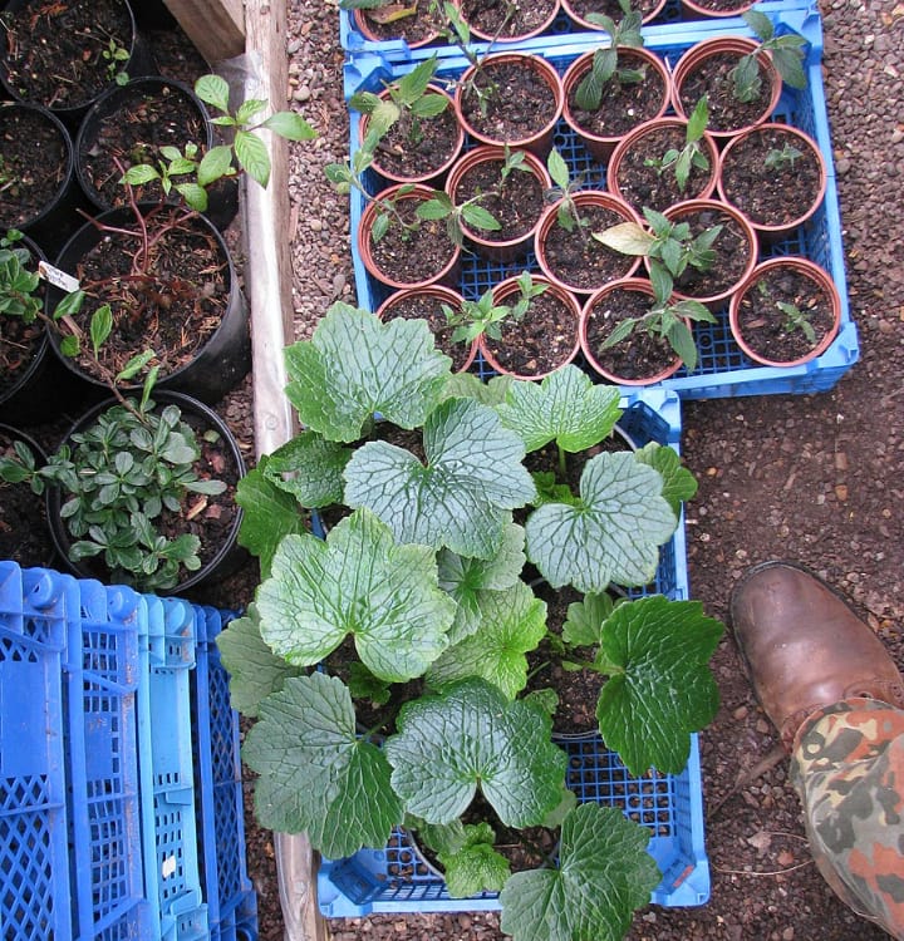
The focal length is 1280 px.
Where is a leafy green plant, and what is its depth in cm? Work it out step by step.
Position in the image: (779, 54)
Edge pixels: (745, 101), (786, 33)
Span in pixels = sqrt((786 - 745)^2 + (101 - 33)^2) = 79 px
Real span: about 6.5 cm
Depth = focal length * real span / span in pixels = 1280 * 6.5 / 79 = 105.3 cm
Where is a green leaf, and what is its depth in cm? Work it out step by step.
Position in the image: (355, 600)
Edge pixels: (265, 582), (451, 617)
Span in pixels = sqrt((451 - 265)^2 + (617 - 582)^2) = 189 px
Real span: about 12.7 cm
Depth = focal length * real span / span in pixels = 1280 * 12.7 / 189 = 86.0 cm
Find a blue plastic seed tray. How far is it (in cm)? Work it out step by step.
Position in the image: (711, 339)
Edge pixels: (345, 79), (846, 290)
Span in pixels = sqrt((846 - 345)^2 + (290 - 79)^2) = 544 px
Real span: about 47.2 cm
Depth = focal length * real span / span in pixels = 1280 * 47.2 / 544 = 111.1 cm
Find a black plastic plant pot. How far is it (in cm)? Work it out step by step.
Position in the image: (230, 540)
Edge pixels: (74, 575), (235, 439)
Span in pixels = sqrt((235 - 74)^2 + (575 - 439)^2) = 211 px
Real span: about 17.7 cm
Depth = focal length * real span / span in pixels = 1280 * 17.7 / 211 = 107.4 cm
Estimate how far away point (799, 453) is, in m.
1.144
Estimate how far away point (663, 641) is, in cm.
88.3
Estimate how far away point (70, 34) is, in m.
1.140
